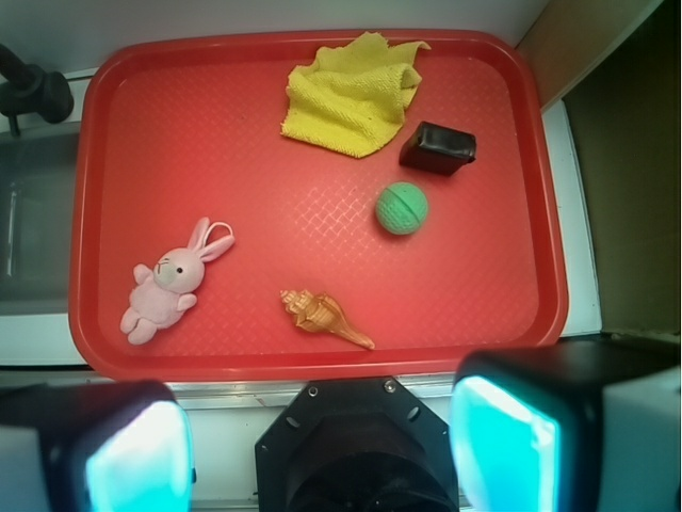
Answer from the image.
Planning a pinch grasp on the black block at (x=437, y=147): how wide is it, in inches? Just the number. 1.6
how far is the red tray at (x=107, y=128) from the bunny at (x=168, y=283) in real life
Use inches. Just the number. 6.3
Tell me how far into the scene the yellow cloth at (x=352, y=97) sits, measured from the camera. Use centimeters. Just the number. 30.5
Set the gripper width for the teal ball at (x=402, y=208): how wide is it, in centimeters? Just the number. 4.0
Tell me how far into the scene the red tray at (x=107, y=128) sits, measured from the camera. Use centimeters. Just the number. 30.2
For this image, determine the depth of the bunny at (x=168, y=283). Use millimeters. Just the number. 263
